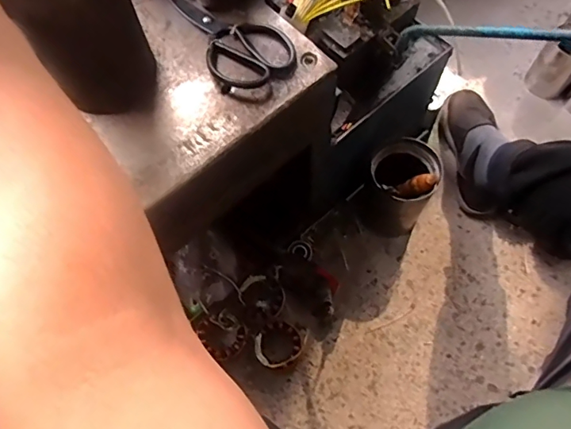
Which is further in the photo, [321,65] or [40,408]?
[321,65]

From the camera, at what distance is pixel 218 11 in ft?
1.94

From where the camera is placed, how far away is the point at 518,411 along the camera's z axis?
373 millimetres

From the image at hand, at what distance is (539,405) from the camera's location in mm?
373

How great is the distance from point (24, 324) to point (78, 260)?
0.092 feet

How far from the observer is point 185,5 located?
578 millimetres

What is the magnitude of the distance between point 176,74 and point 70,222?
0.41 metres

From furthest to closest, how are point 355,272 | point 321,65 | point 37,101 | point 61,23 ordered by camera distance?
point 355,272 > point 321,65 > point 61,23 > point 37,101

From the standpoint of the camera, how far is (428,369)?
2.720 ft

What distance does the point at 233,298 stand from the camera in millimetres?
831

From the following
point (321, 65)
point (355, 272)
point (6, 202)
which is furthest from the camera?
point (355, 272)

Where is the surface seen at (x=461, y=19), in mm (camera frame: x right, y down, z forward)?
(448, -497, 1214)

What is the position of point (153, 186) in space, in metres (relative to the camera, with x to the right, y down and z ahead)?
(-0.139, -0.030, 0.490)

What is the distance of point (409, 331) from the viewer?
2.807 ft

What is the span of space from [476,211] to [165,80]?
0.66 m

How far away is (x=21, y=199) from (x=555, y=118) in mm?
1111

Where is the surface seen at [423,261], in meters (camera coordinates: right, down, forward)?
(0.264, 0.091, 0.911)

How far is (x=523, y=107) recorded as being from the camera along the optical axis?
3.414 feet

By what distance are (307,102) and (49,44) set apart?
0.29 m

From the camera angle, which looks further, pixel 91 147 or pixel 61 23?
pixel 61 23

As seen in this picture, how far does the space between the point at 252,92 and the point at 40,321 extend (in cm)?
41.4

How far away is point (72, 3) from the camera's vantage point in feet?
1.29

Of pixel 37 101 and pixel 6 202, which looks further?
pixel 37 101
